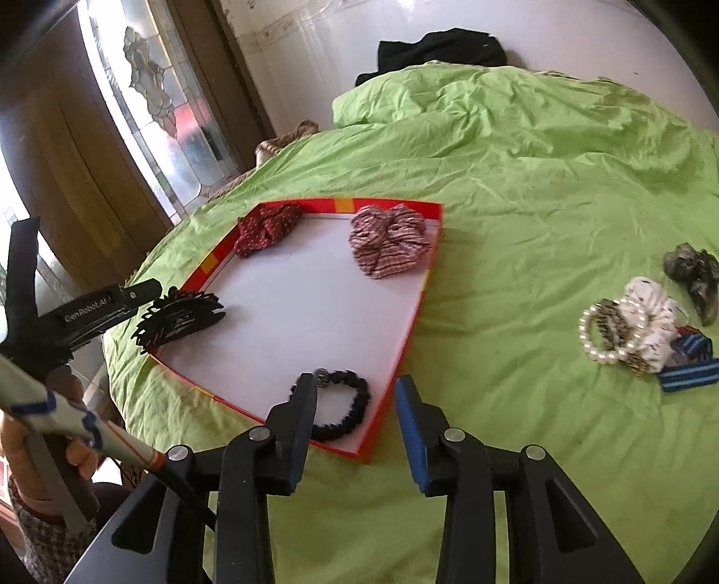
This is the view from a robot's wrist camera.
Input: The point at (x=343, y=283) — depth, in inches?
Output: 10.3
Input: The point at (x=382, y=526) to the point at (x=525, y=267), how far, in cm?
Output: 24.5
